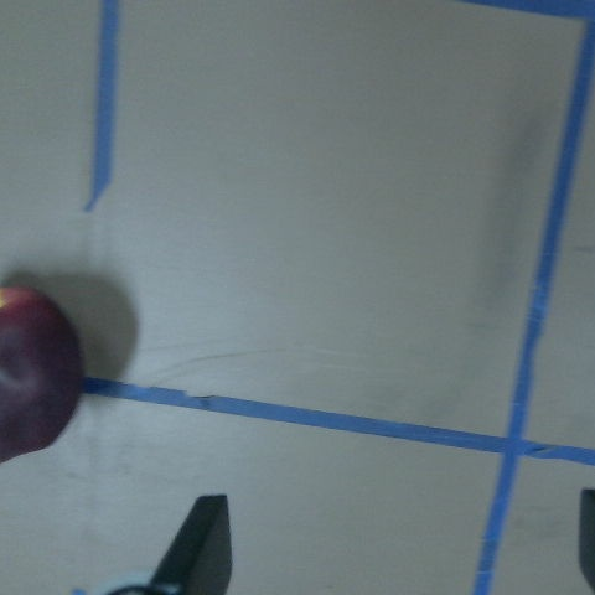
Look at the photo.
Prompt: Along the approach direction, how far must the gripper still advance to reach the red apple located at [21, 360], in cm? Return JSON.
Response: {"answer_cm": 11.7}

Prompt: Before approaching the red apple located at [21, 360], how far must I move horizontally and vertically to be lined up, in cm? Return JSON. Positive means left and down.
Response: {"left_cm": 17.3, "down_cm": -1.5}

